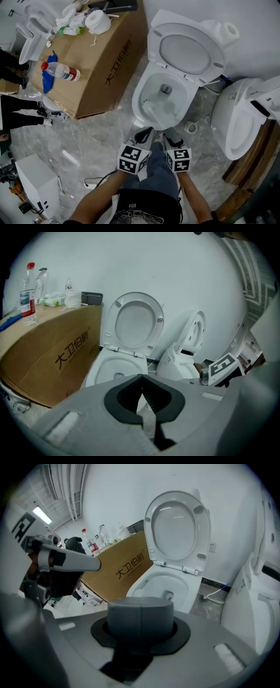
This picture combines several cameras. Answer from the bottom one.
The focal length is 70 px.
The camera sees point column 170, row 586 at a depth of 0.475 m.
The camera sees the bowl @ column 159, row 578 at a depth of 0.496 m.
The camera sees point column 93, row 577 at a depth of 0.408 m.
